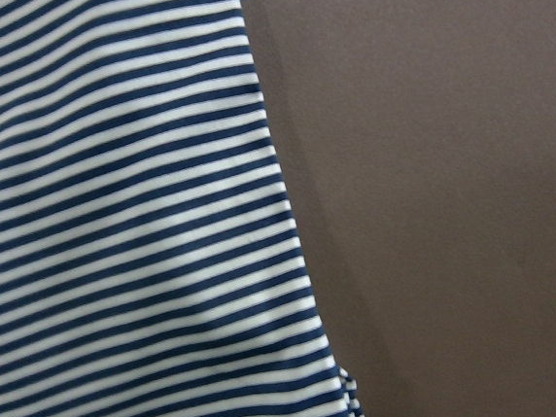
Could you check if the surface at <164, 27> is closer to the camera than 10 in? yes
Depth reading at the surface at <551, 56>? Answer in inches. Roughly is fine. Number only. 6
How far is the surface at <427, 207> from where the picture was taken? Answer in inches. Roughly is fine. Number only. 6
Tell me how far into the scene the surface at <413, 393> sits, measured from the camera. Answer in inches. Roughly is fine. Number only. 6
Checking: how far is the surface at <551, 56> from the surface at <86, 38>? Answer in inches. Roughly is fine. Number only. 6
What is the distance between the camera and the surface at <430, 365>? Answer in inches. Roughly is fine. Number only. 6
